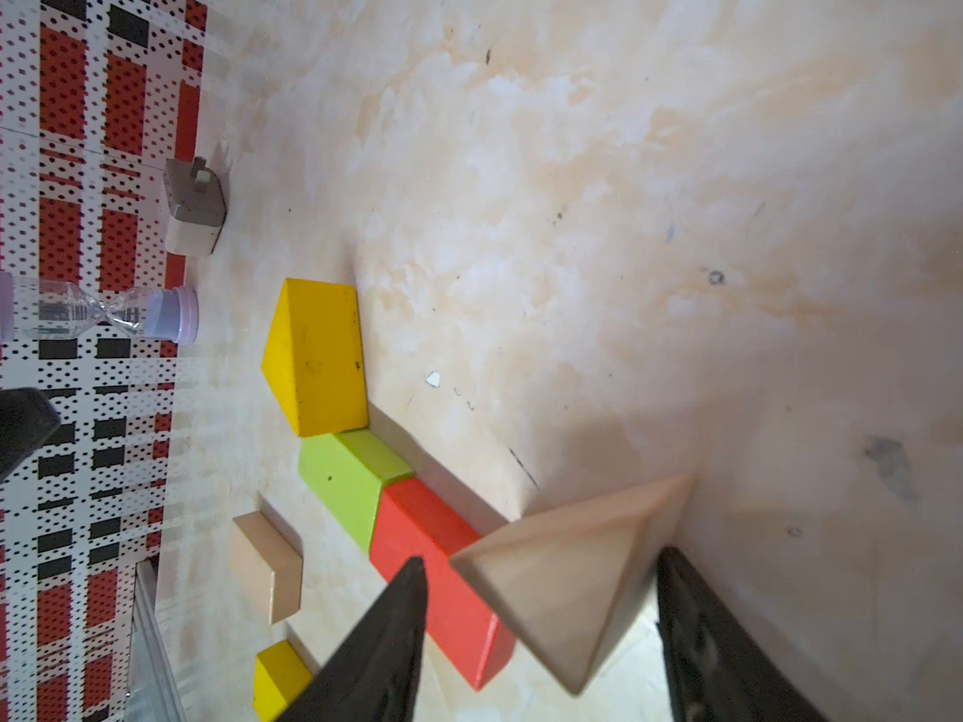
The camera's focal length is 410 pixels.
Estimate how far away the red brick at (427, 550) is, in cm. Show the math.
Real size ≈ 6.4 cm
Opposite edges: (381, 493), (511, 656)
Size in pixels = √((511 − 381)² + (656 − 493)²) = 208 px
Distance from the camera = focal length × real size / size in pixels = 410 × 6.4 / 208 = 12.6 cm
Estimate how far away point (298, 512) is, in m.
0.21
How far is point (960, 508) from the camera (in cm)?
6.8
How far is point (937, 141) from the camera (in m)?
0.07
